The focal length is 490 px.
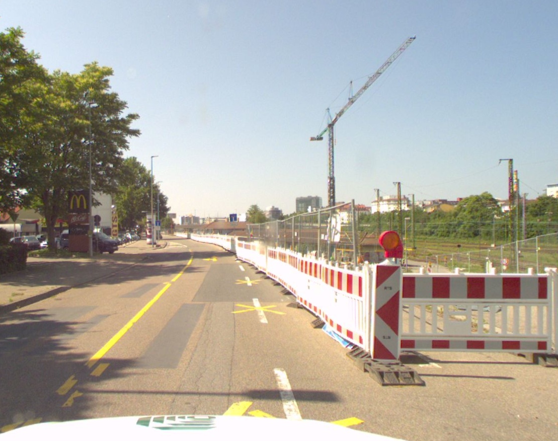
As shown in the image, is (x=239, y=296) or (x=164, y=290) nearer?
(x=239, y=296)

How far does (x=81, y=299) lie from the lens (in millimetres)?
11292

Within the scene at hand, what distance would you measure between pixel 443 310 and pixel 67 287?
10044 millimetres

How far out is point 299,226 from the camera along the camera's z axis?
13.5 m

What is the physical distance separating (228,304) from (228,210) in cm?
2952

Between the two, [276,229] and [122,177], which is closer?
[276,229]

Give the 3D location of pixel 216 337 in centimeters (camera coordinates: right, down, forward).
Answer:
(-97, 167, 704)

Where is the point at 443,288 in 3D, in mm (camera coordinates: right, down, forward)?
(1833, 803, 6366)

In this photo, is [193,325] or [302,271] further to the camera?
[302,271]

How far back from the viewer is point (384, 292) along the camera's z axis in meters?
5.66

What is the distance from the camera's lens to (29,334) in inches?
279

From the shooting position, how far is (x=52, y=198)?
31.8 meters

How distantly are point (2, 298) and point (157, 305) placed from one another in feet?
13.4

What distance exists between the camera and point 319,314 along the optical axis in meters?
8.48

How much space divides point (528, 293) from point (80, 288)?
1171cm

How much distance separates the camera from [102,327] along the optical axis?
300 inches

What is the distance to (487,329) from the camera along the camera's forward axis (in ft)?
26.9

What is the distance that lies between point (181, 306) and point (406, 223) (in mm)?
38282

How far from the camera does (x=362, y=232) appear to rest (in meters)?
79.3

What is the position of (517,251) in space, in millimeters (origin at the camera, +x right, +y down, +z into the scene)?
(12003, 1654, 29301)

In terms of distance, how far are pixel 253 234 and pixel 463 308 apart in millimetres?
17677

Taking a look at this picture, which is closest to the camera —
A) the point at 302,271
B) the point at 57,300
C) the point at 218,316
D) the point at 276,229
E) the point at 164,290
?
the point at 218,316

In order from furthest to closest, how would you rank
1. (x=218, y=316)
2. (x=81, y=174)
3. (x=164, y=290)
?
1. (x=81, y=174)
2. (x=164, y=290)
3. (x=218, y=316)
